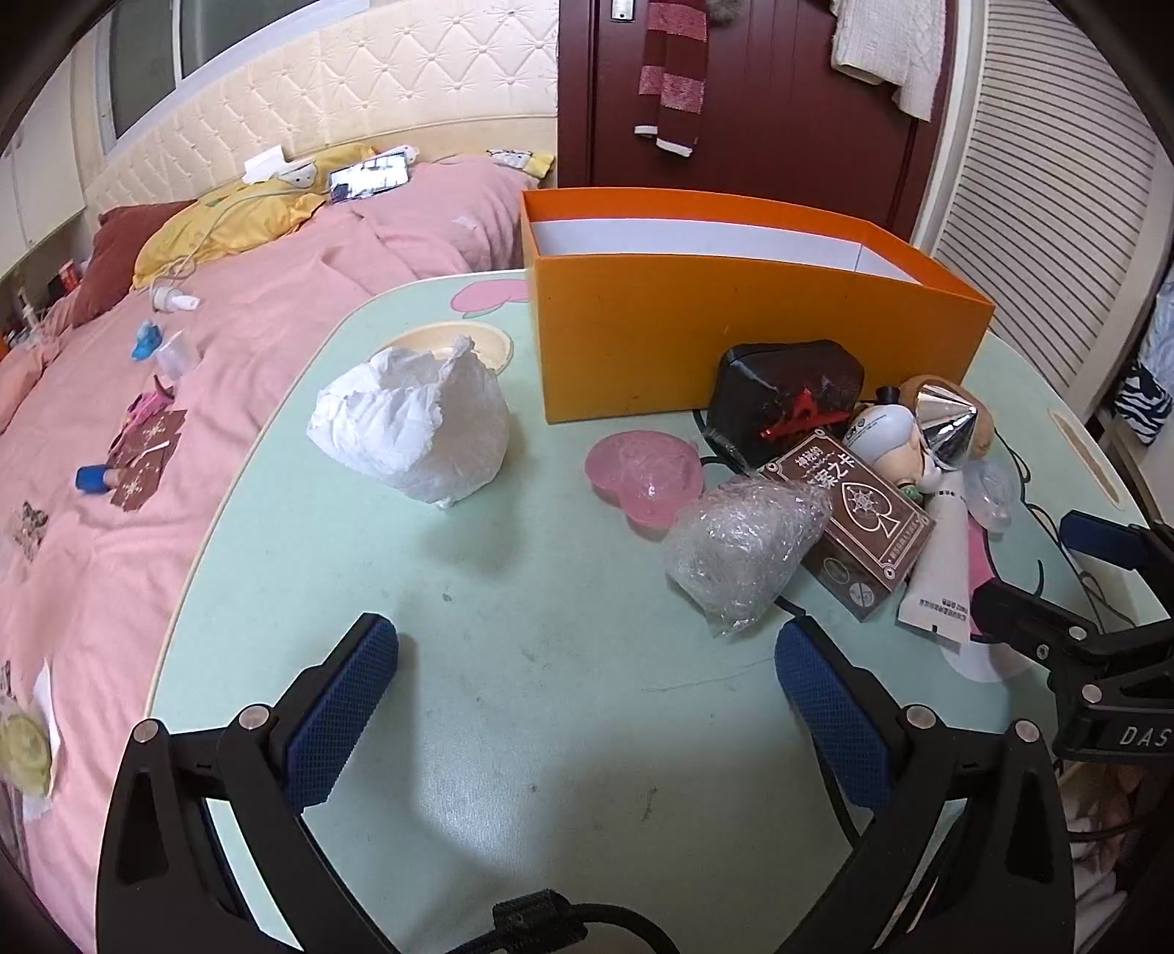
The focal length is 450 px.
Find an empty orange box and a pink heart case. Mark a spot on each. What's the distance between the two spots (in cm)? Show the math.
Empty orange box: at (734, 323), depth ≈ 14.5 cm
Pink heart case: at (646, 478), depth ≈ 14.0 cm
Difference across the image ≈ 6.4 cm
Depth difference = 14.5 - 14.0 = 0.5 cm
Distance = √(difference across the image² + depth difference²) = √(6.4² + 0.5²) = 6.4 cm
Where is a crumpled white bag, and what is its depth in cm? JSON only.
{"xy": [419, 426], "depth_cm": 10.1}
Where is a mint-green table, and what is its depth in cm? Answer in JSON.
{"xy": [551, 734], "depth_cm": 9.9}
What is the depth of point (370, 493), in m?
0.15
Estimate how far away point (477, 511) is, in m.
0.14
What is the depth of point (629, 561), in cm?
13.2
